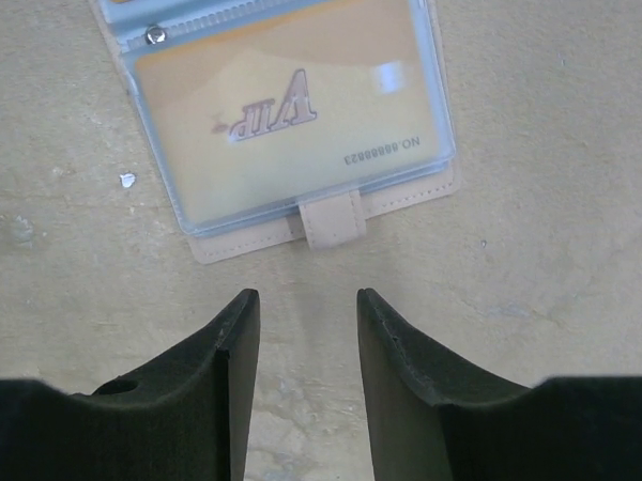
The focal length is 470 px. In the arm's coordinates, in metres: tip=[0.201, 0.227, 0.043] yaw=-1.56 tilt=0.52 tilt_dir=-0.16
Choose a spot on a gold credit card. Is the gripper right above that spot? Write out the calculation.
Gold credit card: at (286, 99)
Going straight down, the gripper lands at: (299, 253)
Gap right in the image ≈ -0.004 m
Gap up in the image ≈ 0.058 m
Image right, in the arm's axes = (cos(yaw), sin(yaw)) = (cos(-1.56), sin(-1.56)) = (0.011, -1.000)
Image up, in the arm's axes = (-sin(yaw), cos(yaw)) = (1.000, 0.011)
Move = gap right × image right + gap up × image up = -0.004 × (0.011, -1.000) + 0.058 × (1.000, 0.011) = (0.058, 0.005) m
Goal = tip + move = (0.201, 0.227) + (0.058, 0.005) = (0.259, 0.232) m
Length of the move = √(0.058² + 0.005²) = 0.058 m
Lined up (within 0.02 m)? 0.058 ≥ 0.02, so no
